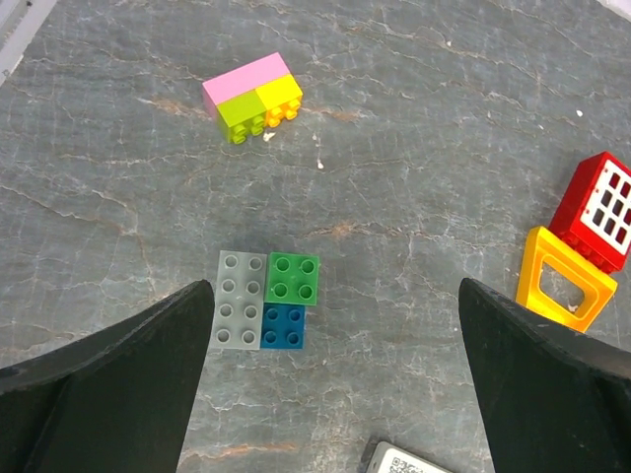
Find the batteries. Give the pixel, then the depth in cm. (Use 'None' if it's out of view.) None
